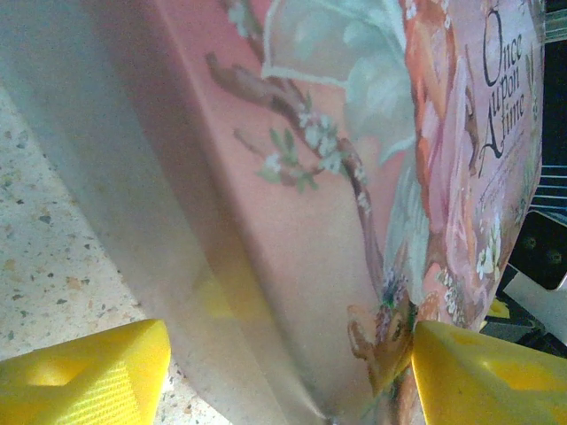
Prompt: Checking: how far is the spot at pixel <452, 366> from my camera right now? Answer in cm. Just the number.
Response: 7.1

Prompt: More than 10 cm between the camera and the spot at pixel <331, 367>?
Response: No

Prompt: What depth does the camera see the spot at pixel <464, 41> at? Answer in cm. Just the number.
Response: 10.1

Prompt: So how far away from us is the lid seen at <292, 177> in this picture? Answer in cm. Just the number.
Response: 5.5

